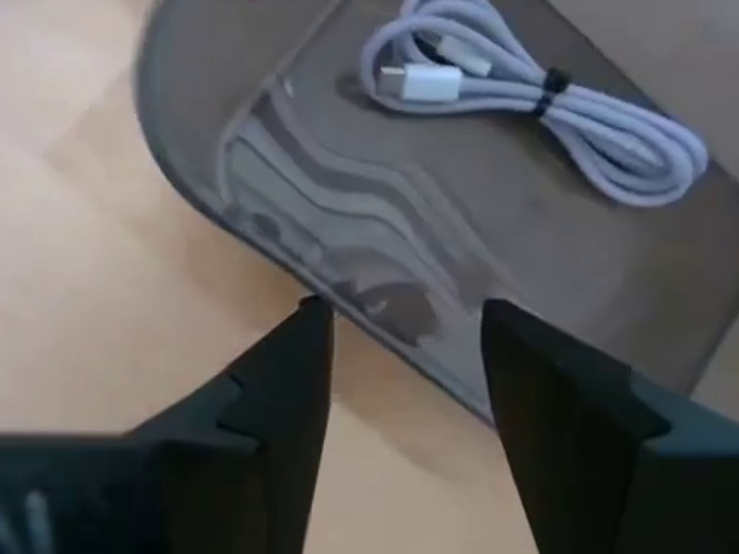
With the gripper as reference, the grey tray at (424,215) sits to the right.
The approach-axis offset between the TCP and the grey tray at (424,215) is 62 millimeters.
